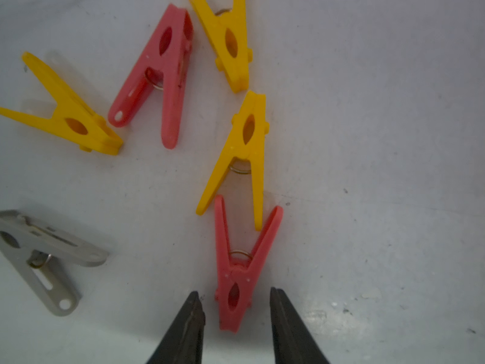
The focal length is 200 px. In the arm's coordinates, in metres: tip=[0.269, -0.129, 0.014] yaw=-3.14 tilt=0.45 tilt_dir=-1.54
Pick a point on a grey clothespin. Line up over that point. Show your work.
Grey clothespin: pixel (30, 241)
Going straight down, the gripper lands at: (229, 294)
Gap right in the picture ≈ -0.089 m
Gap up in the picture ≈ 0.025 m
Picture right, in the arm's axes = (cos(yaw), sin(yaw)) = (cos(-3.14), sin(-3.14)) = (-1.000, -0.002)
Picture up, in the arm's axes = (-sin(yaw), cos(yaw)) = (0.002, -1.000)
Move = gap right * picture right + gap up * picture up = -0.089 * (-1.000, -0.002) + 0.025 * (0.002, -1.000) = (0.089, -0.025) m
Goal = tip + move = (0.269, -0.129) + (0.089, -0.025) = (0.358, -0.154) m
Length of the move = sqrt(0.089^2 + (-0.025)^2) = 0.092 m
Lined up to begin with (within 0.02 m)? 0.092 >= 0.02, so no
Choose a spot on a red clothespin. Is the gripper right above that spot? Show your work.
Red clothespin: pixel (162, 65)
Going straight down, the gripper lands at: (229, 294)
Gap right in the picture ≈ -0.027 m
Gap up in the picture ≈ 0.096 m
Picture right, in the arm's axes = (cos(yaw), sin(yaw)) = (cos(-3.14), sin(-3.14)) = (-1.000, -0.002)
Picture up, in the arm's axes = (-sin(yaw), cos(yaw)) = (0.002, -1.000)
Move = gap right * picture right + gap up * picture up = -0.027 * (-1.000, -0.002) + 0.096 * (0.002, -1.000) = (0.027, -0.096) m
Goal = tip + move = (0.269, -0.129) + (0.027, -0.096) = (0.296, -0.225) m
Length of the move = sqrt(0.027^2 + (-0.096)^2) = 0.100 m
Lined up (within 0.02 m)? 0.100 >= 0.02, so no
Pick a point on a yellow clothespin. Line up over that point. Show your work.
Yellow clothespin: pixel (75, 123)
Going straight down, the gripper lands at: (229, 294)
Gap right in the picture ≈ -0.067 m
Gap up in the picture ≈ 0.075 m
Picture right, in the arm's axes = (cos(yaw), sin(yaw)) = (cos(-3.14), sin(-3.14)) = (-1.000, -0.002)
Picture up, in the arm's axes = (-sin(yaw), cos(yaw)) = (0.002, -1.000)
Move = gap right * picture right + gap up * picture up = -0.067 * (-1.000, -0.002) + 0.075 * (0.002, -1.000) = (0.067, -0.075) m
Goal = tip + move = (0.269, -0.129) + (0.067, -0.075) = (0.336, -0.204) m
Length of the move = sqrt(0.067^2 + (-0.075)^2) = 0.101 m
Lined up to begin with (within 0.02 m)? 0.101 >= 0.02, so no
